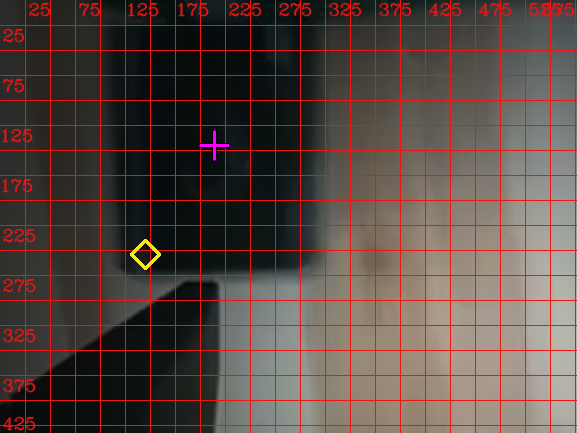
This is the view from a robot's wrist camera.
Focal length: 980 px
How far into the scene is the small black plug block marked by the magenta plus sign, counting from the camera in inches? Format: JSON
{"estimate_in": 5.6}
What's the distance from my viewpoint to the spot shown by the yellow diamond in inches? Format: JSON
{"estimate_in": 5.7}
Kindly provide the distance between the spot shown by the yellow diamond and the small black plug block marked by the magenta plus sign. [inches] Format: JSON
{"estimate_in": 0.8}
